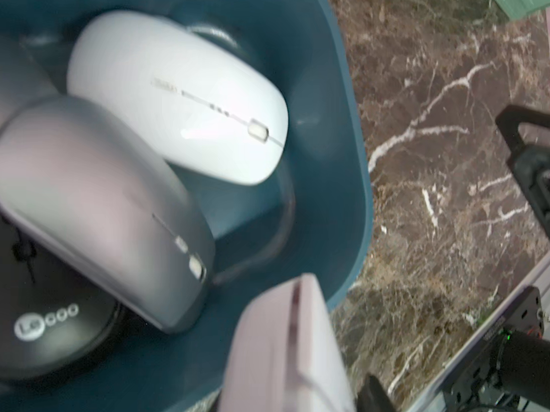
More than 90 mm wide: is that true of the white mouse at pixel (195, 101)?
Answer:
No
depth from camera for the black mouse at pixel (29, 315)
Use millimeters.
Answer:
128
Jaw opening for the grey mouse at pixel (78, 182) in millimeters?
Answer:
52
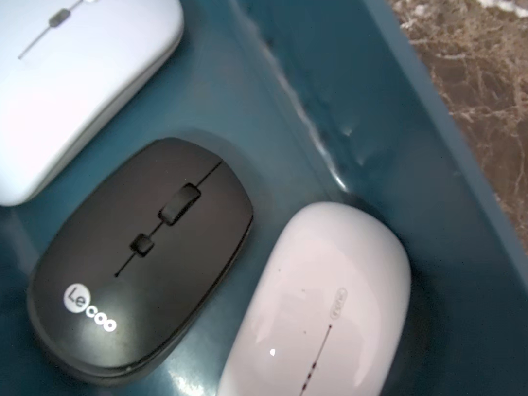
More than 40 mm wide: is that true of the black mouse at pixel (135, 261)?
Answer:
Yes
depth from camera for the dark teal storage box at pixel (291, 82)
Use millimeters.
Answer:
149
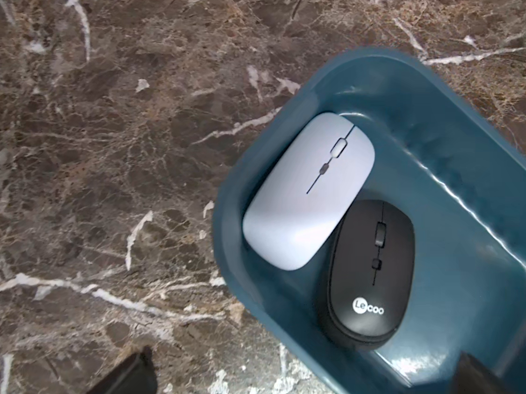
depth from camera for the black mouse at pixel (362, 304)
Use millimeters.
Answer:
203
